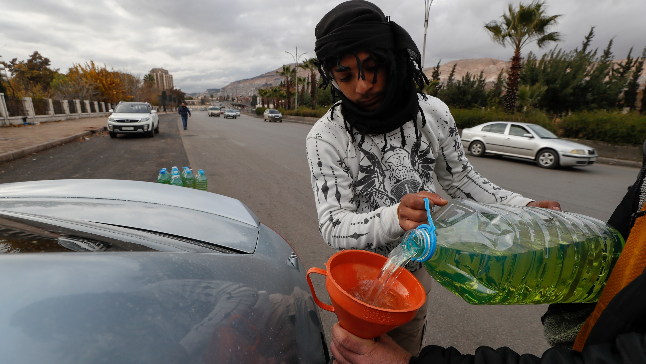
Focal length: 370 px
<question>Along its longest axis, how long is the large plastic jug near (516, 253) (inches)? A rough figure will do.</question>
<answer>The longest measurement of the large plastic jug near (516, 253) is around 15in.</answer>
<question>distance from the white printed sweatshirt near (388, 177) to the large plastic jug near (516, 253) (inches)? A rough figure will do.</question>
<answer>Going straight from the white printed sweatshirt near (388, 177) to the large plastic jug near (516, 253) covers 11in.</answer>
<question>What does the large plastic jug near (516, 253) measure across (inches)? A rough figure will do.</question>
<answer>From the image, the width of the large plastic jug near (516, 253) is estimated at 7in.</answer>
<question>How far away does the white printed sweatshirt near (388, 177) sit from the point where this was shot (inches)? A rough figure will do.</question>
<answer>The camera is separated from the white printed sweatshirt near (388, 177) by 30in.</answer>
